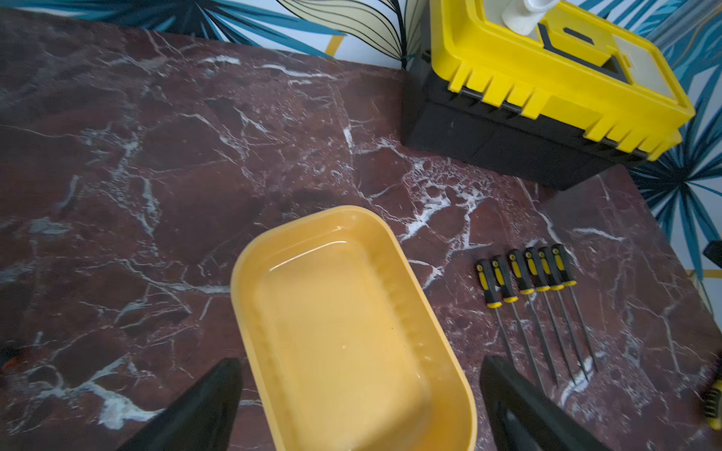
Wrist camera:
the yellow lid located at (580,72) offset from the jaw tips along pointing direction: 10.3 in
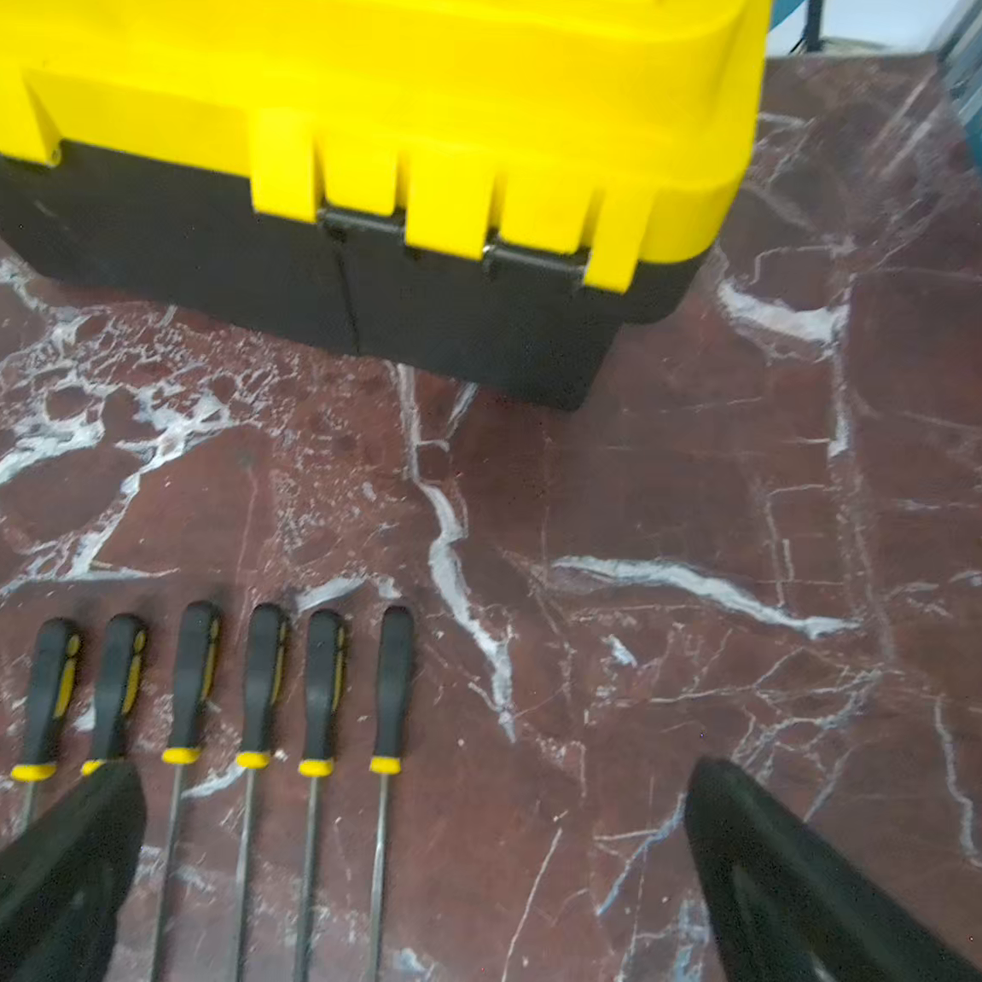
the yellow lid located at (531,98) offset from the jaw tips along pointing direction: 4.3 in
